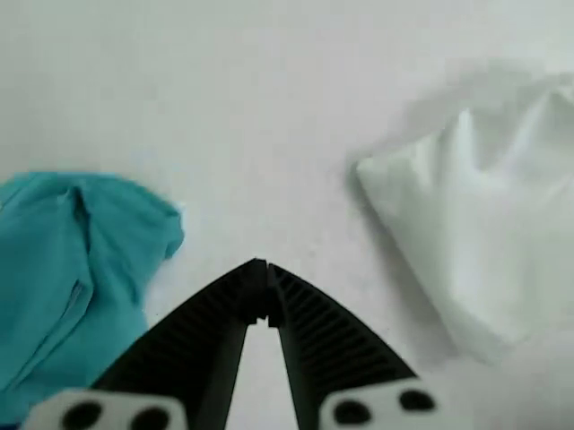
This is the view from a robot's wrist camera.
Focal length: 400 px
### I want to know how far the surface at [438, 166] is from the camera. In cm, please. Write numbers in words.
twenty-seven centimetres

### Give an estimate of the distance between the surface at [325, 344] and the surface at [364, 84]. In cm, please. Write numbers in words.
twenty-two centimetres

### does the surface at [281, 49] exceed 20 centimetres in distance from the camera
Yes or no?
yes

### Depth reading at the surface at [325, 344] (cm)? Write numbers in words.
nine centimetres

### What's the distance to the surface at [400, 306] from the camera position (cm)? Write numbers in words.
twenty-seven centimetres

